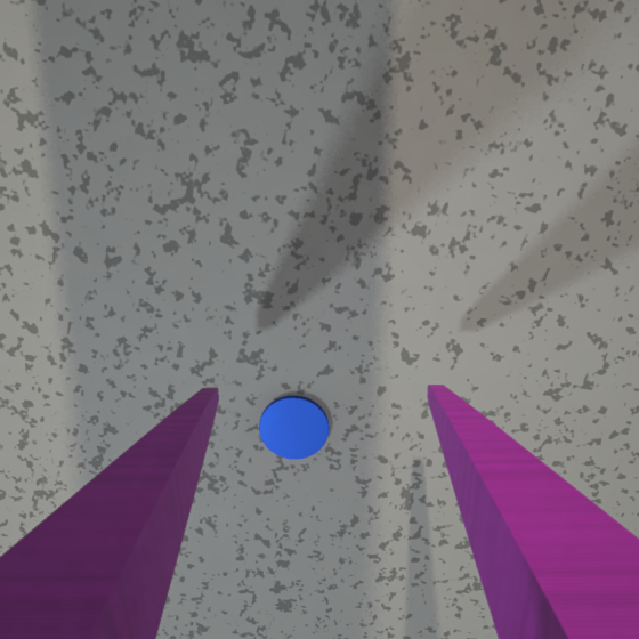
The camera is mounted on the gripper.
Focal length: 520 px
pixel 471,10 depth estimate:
128 millimetres
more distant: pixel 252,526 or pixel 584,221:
pixel 252,526
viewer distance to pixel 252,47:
131 millimetres
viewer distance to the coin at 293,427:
163 millimetres
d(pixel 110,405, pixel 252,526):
63 millimetres
